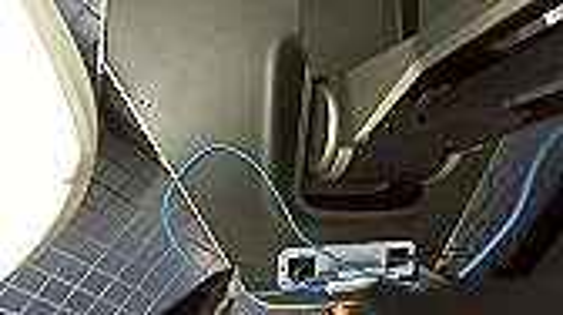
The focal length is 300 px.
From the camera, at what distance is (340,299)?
1.386ft

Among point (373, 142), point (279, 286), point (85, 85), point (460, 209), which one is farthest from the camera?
point (460, 209)

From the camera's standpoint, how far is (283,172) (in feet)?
1.276

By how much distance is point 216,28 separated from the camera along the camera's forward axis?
14.51 inches

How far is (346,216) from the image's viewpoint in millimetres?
399

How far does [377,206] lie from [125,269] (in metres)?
0.571

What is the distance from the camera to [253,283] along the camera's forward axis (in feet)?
1.316

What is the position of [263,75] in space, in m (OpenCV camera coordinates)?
(-0.019, -0.118, 0.389)

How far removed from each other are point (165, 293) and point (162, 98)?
543mm

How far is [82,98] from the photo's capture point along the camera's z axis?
0.683ft

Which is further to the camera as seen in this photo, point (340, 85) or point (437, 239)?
point (437, 239)

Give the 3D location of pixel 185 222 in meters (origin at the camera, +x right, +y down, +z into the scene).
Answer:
(-0.216, 0.134, 0.707)

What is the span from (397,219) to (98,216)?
59.5 centimetres

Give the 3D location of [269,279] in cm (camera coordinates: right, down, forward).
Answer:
(-1.1, 15.4, 40.8)

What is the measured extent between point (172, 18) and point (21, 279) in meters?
0.626

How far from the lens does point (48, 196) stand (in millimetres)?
226

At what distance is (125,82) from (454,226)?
529mm

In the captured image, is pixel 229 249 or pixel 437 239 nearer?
pixel 229 249

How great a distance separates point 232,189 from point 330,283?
17.9cm

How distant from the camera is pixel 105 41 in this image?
324 millimetres

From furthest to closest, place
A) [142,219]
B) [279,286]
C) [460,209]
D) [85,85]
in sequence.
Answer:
[142,219], [460,209], [279,286], [85,85]

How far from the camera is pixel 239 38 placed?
14.89 inches
